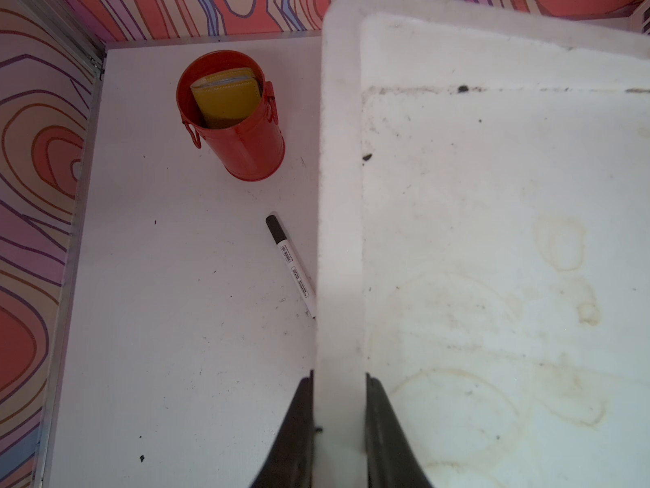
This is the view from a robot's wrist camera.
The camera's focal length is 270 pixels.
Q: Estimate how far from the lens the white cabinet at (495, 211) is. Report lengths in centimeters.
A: about 12.1 centimeters
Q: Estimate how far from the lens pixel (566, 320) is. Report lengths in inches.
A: about 4.4 inches
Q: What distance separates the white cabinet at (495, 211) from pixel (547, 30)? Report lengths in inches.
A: about 3.1 inches
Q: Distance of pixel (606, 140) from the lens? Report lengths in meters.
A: about 0.127 meters
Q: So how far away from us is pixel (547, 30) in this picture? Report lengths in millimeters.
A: about 116 millimeters
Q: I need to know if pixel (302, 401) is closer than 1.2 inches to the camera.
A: no
